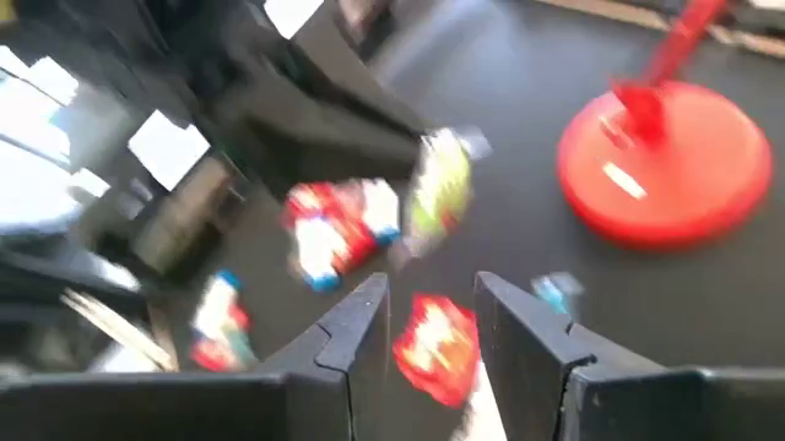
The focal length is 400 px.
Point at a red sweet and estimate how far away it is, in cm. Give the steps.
Pixel: (437, 344)
Edge pixels: (422, 390), (458, 308)
Size in the image = √((458 − 422)² + (390 − 308)²) = 90 px
Real size ≈ 8.3 cm
Distance from the camera = focal length × real size ÷ size in the image = 400 × 8.3 ÷ 90 = 36.9 cm
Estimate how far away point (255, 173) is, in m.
0.153
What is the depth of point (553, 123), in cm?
43.0
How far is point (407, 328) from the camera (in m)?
0.409
